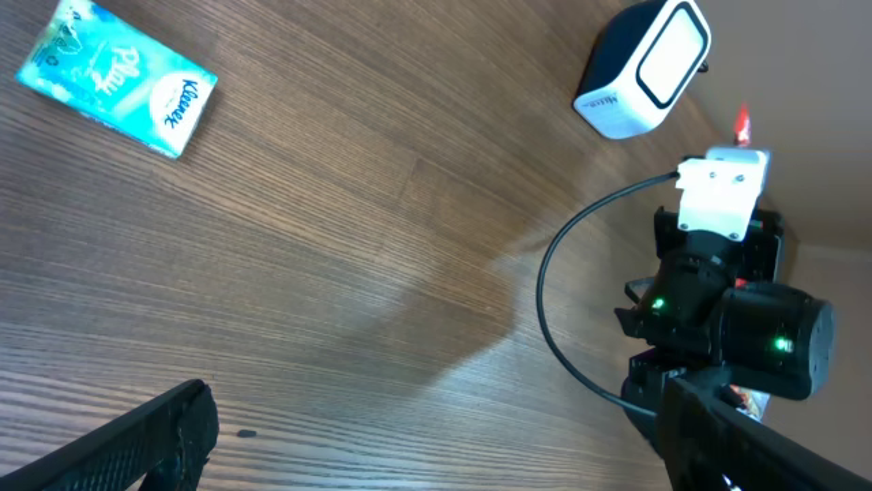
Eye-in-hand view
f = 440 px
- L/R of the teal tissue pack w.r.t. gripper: Left.
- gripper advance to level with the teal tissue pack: 17cm.
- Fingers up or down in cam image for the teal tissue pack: Up.
